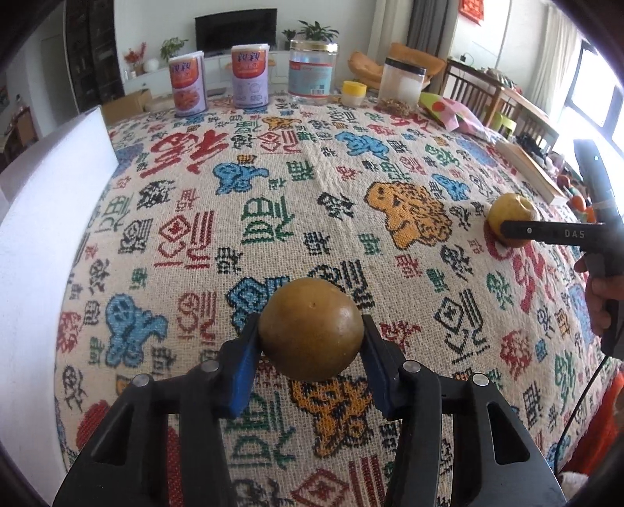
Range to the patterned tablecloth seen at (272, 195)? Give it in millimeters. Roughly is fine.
214mm.
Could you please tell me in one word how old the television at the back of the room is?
Unknown
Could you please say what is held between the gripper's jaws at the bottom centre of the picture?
It is a round, brownish fruit.
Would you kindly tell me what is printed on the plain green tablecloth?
It's not plain green; it's cream with colourful animals and characters.
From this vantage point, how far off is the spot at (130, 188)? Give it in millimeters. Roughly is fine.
213mm.
